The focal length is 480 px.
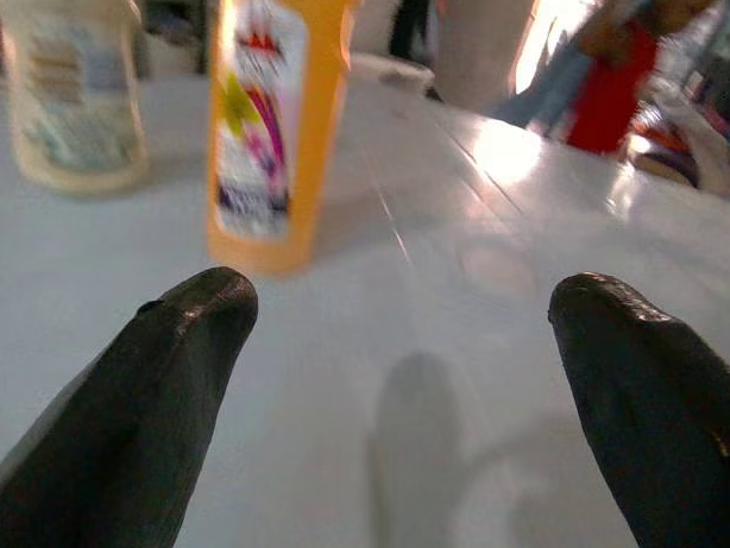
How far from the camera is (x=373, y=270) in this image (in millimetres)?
262

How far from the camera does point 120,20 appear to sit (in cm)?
23.2

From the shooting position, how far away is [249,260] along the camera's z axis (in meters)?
0.24

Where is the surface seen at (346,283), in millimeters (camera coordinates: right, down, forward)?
(-9, 5, 245)

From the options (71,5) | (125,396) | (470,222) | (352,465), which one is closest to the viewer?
(125,396)

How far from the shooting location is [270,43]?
0.19 meters

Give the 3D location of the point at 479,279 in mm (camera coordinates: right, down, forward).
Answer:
(67, 3, 283)

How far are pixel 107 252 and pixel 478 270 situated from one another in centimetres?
20.2

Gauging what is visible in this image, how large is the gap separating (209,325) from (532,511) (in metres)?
0.13

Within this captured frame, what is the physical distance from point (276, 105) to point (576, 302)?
153mm

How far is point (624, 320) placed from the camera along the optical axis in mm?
79

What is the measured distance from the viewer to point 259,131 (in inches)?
8.09

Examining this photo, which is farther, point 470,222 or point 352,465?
point 470,222

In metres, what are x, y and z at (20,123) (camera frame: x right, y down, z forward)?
(-0.176, -0.077, 0.242)

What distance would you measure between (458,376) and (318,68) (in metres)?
0.14

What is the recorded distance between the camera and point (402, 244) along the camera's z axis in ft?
0.97

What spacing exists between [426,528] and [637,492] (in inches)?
3.46

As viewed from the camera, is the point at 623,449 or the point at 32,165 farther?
the point at 32,165

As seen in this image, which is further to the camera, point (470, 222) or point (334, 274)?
point (470, 222)

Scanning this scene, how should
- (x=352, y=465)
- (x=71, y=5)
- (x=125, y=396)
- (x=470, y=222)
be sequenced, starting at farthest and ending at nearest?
1. (x=470, y=222)
2. (x=71, y=5)
3. (x=352, y=465)
4. (x=125, y=396)

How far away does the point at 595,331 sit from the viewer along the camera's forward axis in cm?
8.5

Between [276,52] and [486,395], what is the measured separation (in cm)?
16.3

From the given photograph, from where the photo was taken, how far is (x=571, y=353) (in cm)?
9.5
